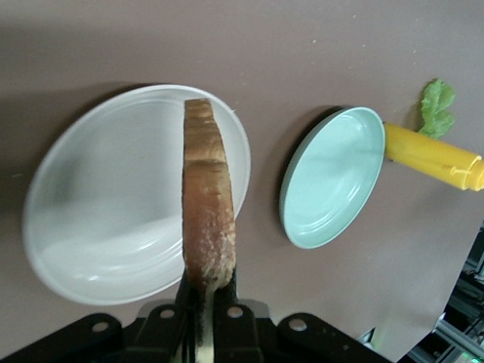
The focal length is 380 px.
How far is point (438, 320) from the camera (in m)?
1.384
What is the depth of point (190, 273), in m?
0.122
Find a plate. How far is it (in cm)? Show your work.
Pixel: (103, 220)
Edge pixels: (49, 286), (218, 97)
Apparent size = √((218 - 49)² + (286 - 97)²) = 254 px
Actual size ≈ 20.0 cm
Depth = focal length × actual size / apparent size = 380 × 20.0 / 254 = 29.9 cm
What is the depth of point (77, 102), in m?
0.276
